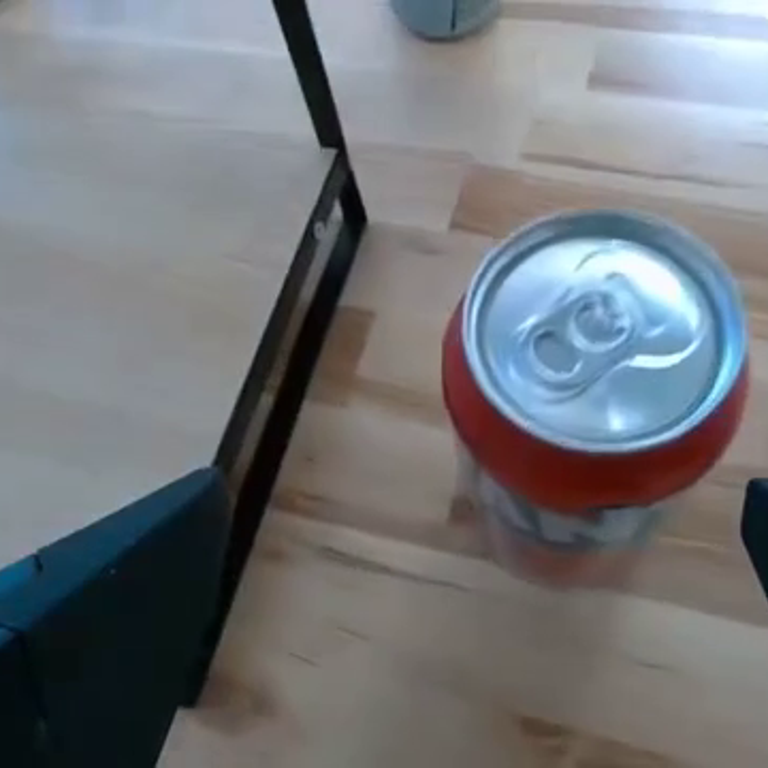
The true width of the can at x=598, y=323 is 2.3 inches.
